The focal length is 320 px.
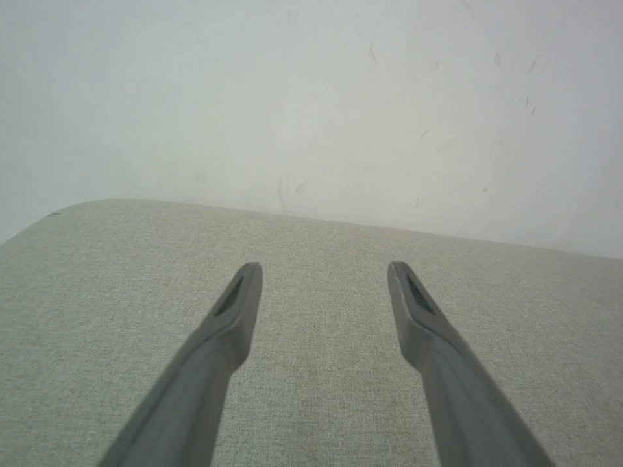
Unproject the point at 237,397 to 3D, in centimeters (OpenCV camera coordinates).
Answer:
(-4.6, 10.2, 20.7)

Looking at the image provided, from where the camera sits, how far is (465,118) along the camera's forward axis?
1.709 ft

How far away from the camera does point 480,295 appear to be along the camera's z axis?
31.9 cm

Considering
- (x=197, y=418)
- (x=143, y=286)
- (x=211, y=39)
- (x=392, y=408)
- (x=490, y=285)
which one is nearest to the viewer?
(x=197, y=418)

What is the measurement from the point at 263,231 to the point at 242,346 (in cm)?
31.2

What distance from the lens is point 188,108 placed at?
0.52 metres

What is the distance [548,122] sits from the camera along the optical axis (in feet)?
1.72

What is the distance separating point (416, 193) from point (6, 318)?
56.6 centimetres

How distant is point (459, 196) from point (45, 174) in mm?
751

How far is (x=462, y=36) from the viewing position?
0.46 metres

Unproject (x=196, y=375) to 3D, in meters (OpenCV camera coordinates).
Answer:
(-0.024, 0.029, 0.068)

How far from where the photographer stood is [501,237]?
648 millimetres

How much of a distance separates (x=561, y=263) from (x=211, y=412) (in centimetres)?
49.4

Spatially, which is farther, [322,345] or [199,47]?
[199,47]

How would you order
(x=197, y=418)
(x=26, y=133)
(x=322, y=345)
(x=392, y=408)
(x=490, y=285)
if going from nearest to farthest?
(x=197, y=418) < (x=392, y=408) < (x=322, y=345) < (x=490, y=285) < (x=26, y=133)

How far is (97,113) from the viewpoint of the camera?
1.725 ft

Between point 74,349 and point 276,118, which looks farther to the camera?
point 276,118

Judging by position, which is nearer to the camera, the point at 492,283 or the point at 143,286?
the point at 143,286

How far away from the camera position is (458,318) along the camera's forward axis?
0.28 metres

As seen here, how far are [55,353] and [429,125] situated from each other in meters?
0.55

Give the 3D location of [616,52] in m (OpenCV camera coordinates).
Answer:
(0.496, -0.295, 0.462)

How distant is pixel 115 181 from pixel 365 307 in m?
0.52

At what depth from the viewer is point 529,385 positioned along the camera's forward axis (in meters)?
0.23
